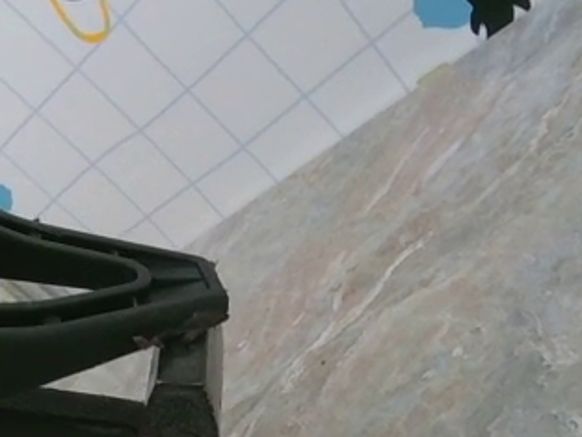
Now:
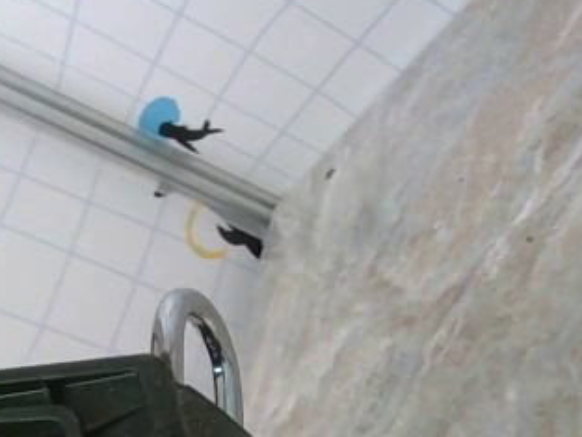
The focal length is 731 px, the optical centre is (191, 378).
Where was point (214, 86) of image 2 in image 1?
[52, 188]
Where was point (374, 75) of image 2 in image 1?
[200, 216]
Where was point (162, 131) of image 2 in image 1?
out of view
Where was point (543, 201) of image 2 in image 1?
[338, 333]
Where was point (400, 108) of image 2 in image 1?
[220, 246]
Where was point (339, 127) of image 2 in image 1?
hidden
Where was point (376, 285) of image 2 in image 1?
hidden
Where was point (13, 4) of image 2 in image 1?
out of view
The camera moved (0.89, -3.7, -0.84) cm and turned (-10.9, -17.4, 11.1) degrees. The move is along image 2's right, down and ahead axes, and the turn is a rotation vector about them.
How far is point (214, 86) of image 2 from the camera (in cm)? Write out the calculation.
Same point in image 1: (52, 188)
Lens distortion: small
With the camera's turn undone = (52, 188) rotated by (10.9, 17.4, -11.1) degrees = (224, 46)
Disparity in y = 46 − 86 = -40 px
Pixels from centre = 46 − 378 = -332 px
Depth = (focal length × move down − pixels from centre × move ahead) / disparity = (731 × (-3.7) − (-332) × (-0.84)) / (-40) = (-2704.7 − 278.88) / (-40) = -2983.58 / (-40) = 74.6 cm
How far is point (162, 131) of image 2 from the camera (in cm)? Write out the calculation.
Same point in image 1: out of view, so can't triangulate
Depth by eye ≈ 84.5 cm
